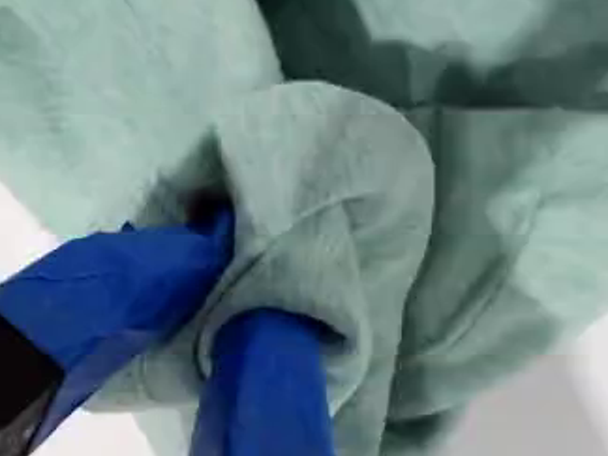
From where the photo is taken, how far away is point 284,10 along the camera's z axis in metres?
0.20

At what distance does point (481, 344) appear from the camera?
18.1cm

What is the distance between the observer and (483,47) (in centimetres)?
17.9

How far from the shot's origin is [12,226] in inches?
11.54

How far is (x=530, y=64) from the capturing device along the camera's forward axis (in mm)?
175

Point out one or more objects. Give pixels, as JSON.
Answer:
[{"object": "t-shirt", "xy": [89, 53]}]

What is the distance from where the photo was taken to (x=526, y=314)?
0.18 metres

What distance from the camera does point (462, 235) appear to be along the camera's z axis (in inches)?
6.89

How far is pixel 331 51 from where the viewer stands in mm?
195
